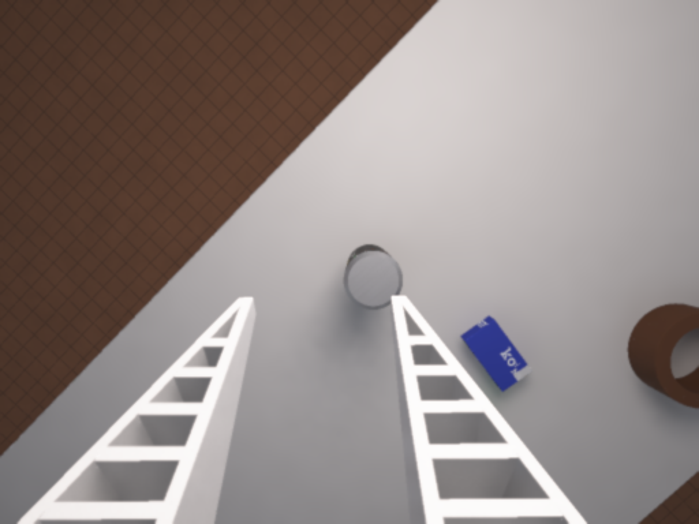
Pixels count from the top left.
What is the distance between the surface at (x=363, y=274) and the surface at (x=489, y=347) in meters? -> 0.208 m
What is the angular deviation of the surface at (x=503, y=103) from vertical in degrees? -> 90°
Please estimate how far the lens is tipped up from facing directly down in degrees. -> 5°
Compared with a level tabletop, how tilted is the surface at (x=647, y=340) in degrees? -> 90°
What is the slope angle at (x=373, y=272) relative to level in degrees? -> 0°
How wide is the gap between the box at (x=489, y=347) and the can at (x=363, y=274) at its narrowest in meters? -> 0.112 m
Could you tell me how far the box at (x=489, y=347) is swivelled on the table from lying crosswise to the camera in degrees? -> 53°
